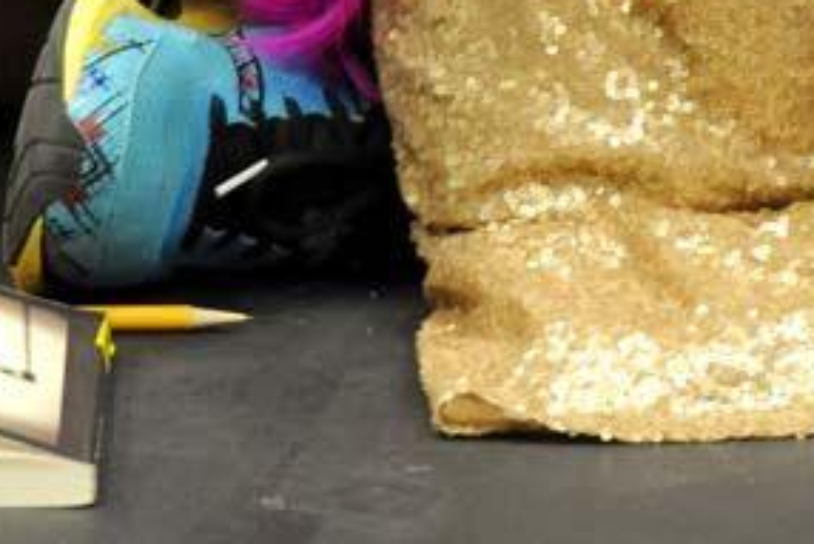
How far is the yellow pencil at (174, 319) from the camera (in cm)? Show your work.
Edges: (97, 322), (247, 314)
Actual size across the line of sight ≈ 5.5 cm
Size in pixels = √((247 - 97)² + (322 - 314)²) = 150 px
Focal length ≈ 20930 px
Distance = focal length · actual size / size in pixels = 20930 · 5.5 / 150 = 767.4 cm
